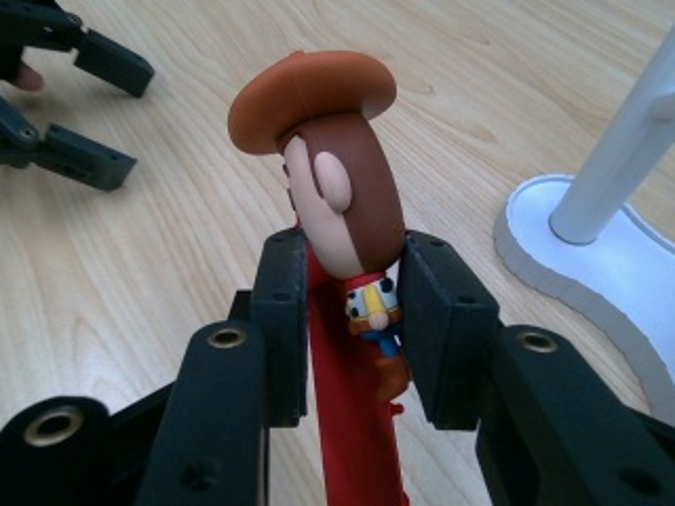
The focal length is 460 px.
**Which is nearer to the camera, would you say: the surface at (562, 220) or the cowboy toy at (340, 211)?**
The cowboy toy at (340, 211), I think.

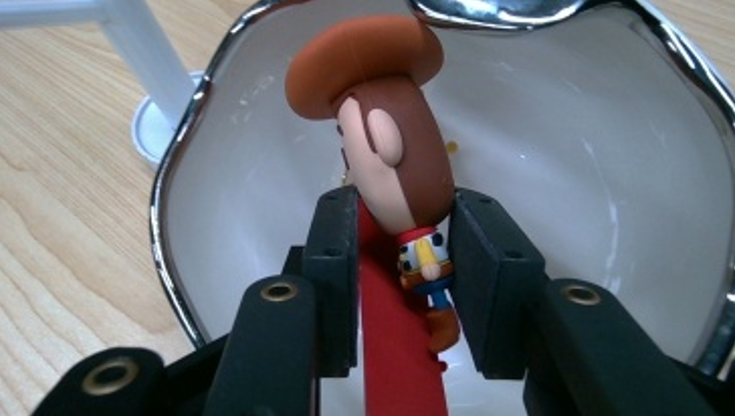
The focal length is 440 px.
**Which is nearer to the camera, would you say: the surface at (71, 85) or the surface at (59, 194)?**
The surface at (59, 194), I think.

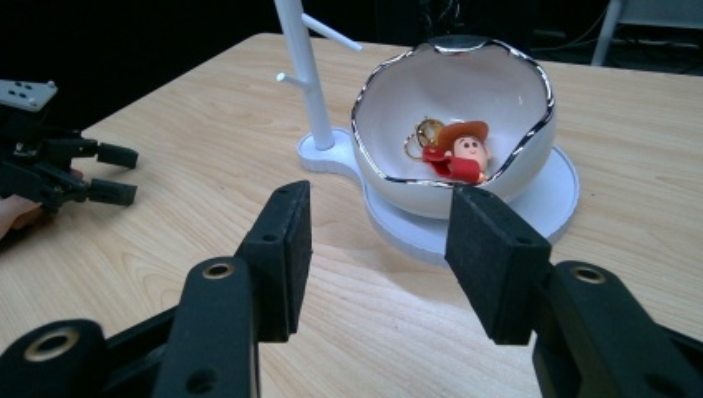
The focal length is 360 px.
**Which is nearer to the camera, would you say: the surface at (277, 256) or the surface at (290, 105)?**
The surface at (277, 256), I think.

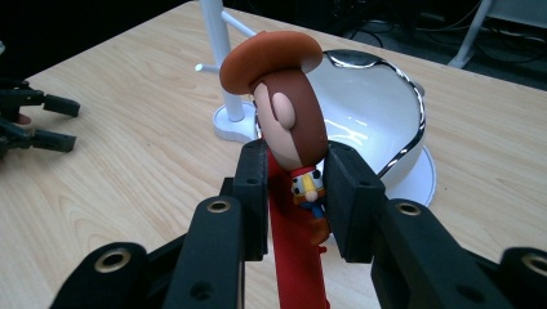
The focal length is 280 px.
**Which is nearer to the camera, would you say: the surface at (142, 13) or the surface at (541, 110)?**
The surface at (541, 110), I think.

